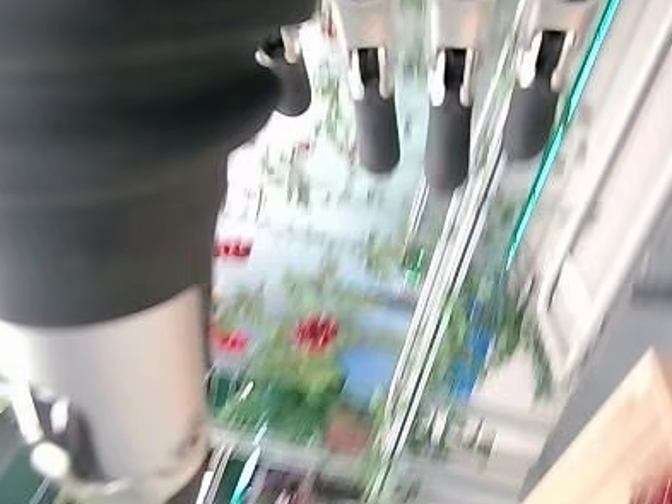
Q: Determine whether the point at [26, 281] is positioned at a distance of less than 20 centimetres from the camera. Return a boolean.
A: true
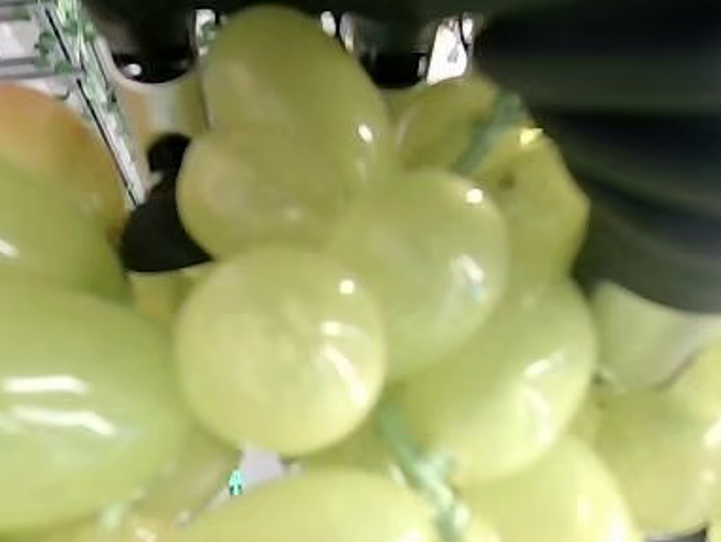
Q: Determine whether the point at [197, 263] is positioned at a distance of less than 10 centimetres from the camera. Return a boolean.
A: true
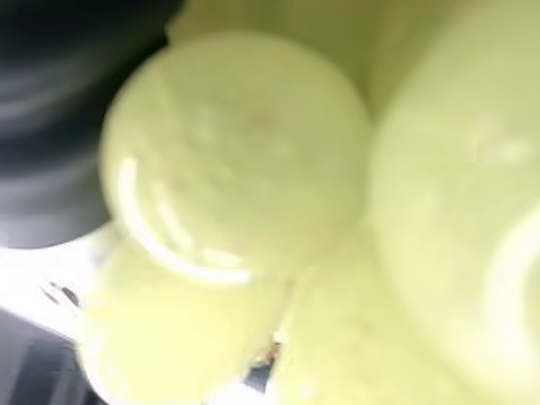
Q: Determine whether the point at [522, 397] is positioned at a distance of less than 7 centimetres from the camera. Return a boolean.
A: true
